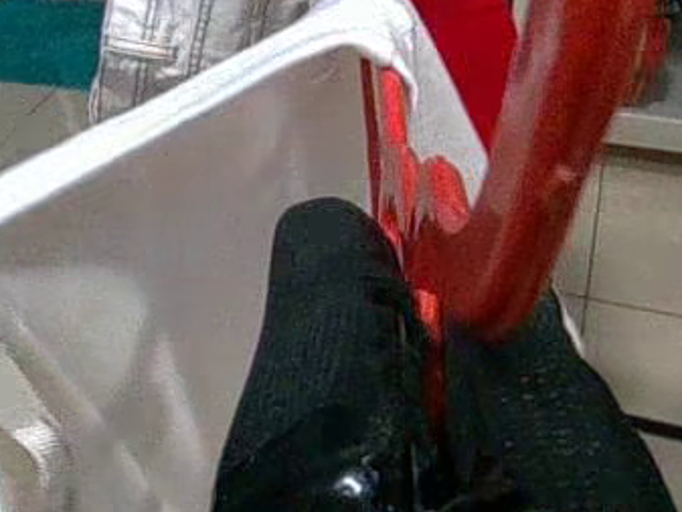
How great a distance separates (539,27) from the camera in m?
0.07

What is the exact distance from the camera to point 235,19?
53.5 cm

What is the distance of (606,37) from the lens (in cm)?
6.3

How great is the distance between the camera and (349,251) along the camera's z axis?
0.252ft

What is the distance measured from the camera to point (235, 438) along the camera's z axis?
2.51 inches

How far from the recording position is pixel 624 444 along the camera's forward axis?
0.06 meters

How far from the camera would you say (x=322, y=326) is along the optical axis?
67 millimetres

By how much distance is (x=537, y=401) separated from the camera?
2.48 inches
